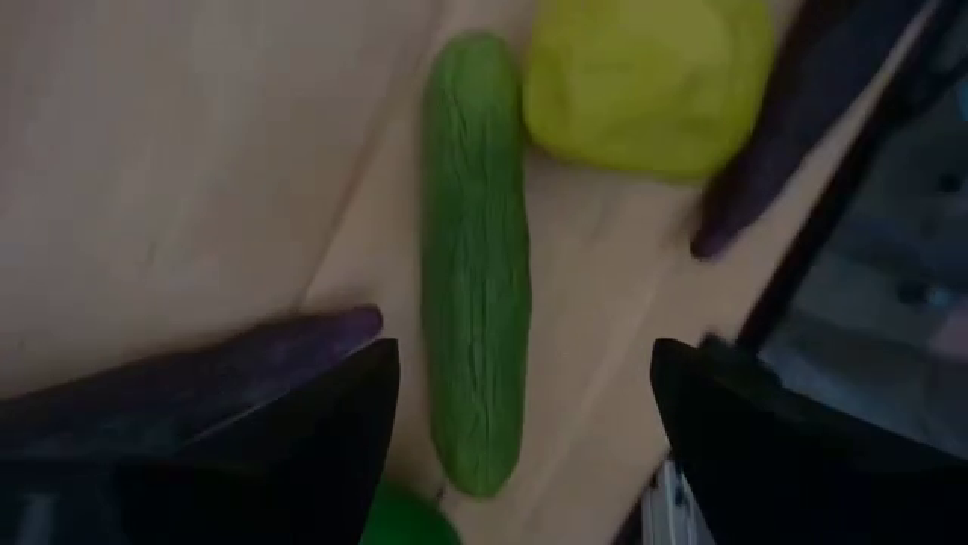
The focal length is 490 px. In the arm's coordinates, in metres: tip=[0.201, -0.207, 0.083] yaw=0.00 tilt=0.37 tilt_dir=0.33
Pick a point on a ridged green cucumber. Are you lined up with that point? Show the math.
Ridged green cucumber: at (477, 258)
Where the gripper would land: (454, 294)
Gap right in the image ≈ 0.007 m
Gap up in the image ≈ 0.012 m
Image right, in the arm's axes = (cos(yaw), sin(yaw)) = (cos(0.00), sin(0.00)) = (1.000, 0.000)
Image up, in the arm's axes = (-sin(yaw), cos(yaw)) = (0.000, 1.000)
Move = gap right × image right + gap up × image up = 0.007 × (1.000, 0.000) + 0.012 × (0.000, 1.000) = (0.007, 0.012) m
Target = tip + move = (0.201, -0.207) + (0.007, 0.012) = (0.208, -0.195) m
Length of the move = √(0.007² + 0.012²) = 0.014 m
Lined up (within 0.02 m)? 0.014 < 0.02, so yes
